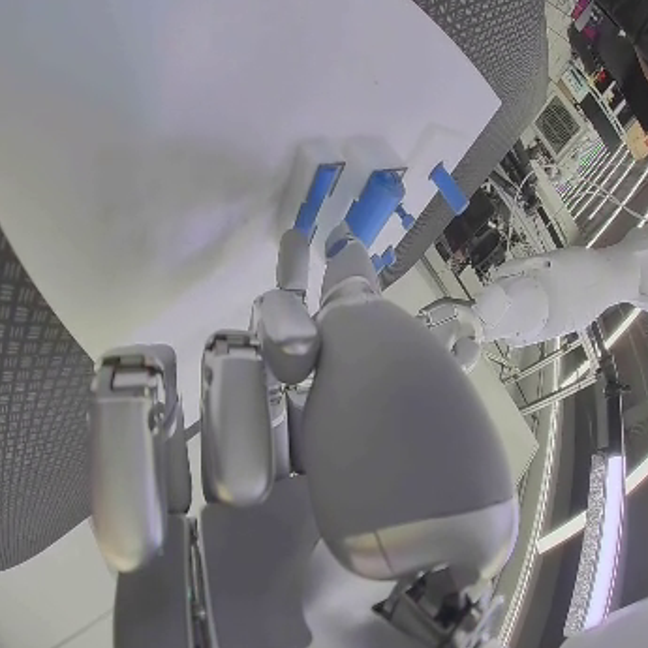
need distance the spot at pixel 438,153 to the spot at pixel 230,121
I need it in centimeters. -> 20.1 centimeters
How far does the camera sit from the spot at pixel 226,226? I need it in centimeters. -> 10.8 centimeters
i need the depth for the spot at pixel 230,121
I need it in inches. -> 2.8 inches
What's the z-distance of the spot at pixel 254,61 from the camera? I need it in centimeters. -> 6.1 centimeters
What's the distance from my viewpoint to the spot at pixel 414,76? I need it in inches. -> 4.2 inches
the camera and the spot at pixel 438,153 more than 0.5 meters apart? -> no
